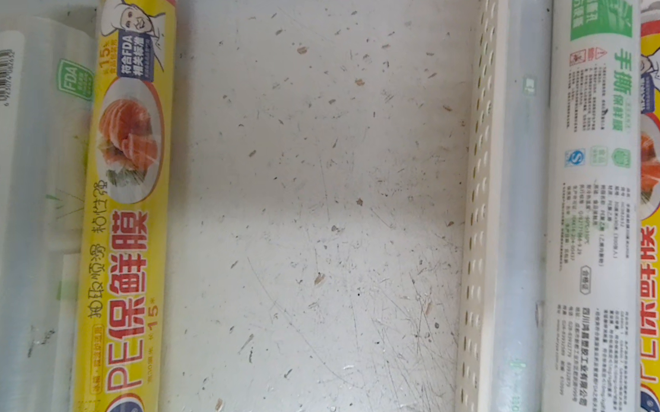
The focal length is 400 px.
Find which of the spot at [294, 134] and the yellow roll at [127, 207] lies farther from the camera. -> The spot at [294, 134].
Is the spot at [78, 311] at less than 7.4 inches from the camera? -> No.
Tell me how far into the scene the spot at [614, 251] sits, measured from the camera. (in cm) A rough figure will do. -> Approximately 18 centimetres.
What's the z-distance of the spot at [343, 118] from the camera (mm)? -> Approximately 283 millimetres.
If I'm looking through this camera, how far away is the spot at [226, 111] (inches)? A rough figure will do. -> Approximately 11 inches.
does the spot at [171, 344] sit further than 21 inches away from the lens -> No.
